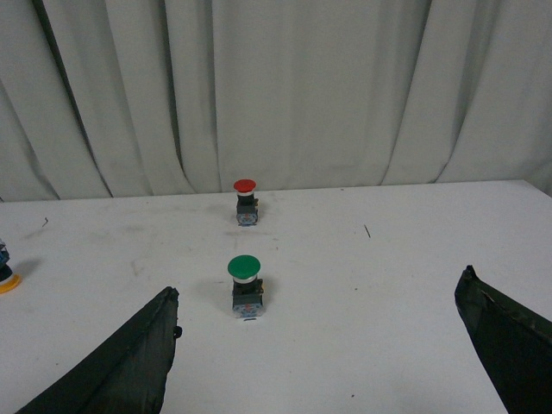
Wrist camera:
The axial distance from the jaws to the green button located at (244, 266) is 23 centimeters.
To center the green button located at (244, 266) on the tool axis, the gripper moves 5 centimeters left and 18 centimeters down.
